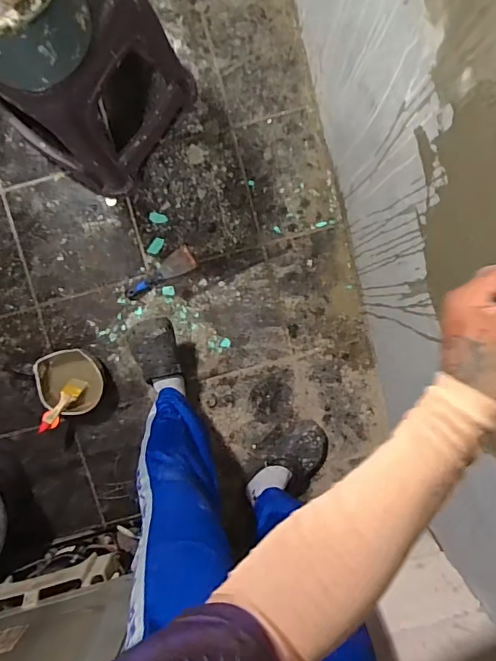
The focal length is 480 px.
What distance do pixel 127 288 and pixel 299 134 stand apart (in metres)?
0.589

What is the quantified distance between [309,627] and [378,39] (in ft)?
2.507

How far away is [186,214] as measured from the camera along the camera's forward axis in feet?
4.009

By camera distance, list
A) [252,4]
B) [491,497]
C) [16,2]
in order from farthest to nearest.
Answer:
[252,4]
[491,497]
[16,2]

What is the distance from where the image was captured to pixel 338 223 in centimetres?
121.2

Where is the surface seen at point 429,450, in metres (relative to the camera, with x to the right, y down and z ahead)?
(0.123, 0.081, 0.323)

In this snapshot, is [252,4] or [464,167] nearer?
[464,167]

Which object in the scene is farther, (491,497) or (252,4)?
(252,4)

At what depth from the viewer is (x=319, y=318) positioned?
4.087 feet

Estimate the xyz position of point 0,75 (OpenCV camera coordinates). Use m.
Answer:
(-0.388, -0.400, 0.748)

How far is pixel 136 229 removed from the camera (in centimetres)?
122.3

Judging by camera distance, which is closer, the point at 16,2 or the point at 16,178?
the point at 16,2

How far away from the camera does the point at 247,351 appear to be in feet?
4.083

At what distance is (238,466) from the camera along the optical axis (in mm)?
1257

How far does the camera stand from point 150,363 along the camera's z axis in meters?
1.105

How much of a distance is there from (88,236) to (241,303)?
425 millimetres

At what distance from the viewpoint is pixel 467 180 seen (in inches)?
22.10

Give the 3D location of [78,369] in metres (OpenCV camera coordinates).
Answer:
(-0.443, 0.101, 1.249)

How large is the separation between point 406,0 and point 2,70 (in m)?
0.595

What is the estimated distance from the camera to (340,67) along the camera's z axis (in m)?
0.937

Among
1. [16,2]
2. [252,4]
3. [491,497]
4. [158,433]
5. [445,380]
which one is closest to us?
[445,380]

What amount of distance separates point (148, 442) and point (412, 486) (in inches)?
28.06

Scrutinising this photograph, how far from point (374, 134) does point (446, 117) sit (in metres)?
0.281
